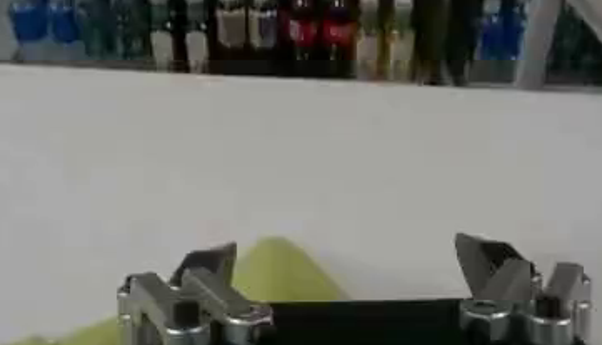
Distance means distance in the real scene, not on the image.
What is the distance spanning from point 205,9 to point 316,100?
0.833 metres

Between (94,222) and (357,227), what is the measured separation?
0.136 metres

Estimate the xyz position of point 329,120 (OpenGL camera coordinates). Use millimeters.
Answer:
(19, 35, -367)

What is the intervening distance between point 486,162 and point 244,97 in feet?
0.559

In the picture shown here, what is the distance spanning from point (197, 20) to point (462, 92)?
86.4 cm

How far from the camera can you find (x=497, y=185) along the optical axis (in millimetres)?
314

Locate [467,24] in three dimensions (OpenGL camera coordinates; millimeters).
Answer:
(311, 275, -993)

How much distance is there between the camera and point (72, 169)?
329 millimetres

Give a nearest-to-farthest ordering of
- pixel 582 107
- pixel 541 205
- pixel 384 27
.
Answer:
1. pixel 541 205
2. pixel 582 107
3. pixel 384 27

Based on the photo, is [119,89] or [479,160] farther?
[119,89]

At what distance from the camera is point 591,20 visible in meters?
0.646

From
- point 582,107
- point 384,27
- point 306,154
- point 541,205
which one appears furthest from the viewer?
point 384,27

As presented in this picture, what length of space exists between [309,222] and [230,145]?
0.273 feet

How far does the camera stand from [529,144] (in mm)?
345

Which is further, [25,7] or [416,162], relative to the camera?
[25,7]

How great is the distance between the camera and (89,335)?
0.239 m

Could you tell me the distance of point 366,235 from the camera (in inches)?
11.16

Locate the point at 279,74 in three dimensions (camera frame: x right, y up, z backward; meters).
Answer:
(-0.044, 0.210, -1.174)

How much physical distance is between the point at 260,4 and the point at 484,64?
48.1 centimetres

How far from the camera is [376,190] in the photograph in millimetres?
311

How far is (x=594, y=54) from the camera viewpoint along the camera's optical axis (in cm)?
106.8

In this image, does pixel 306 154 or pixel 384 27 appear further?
pixel 384 27

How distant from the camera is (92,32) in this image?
1.168 m
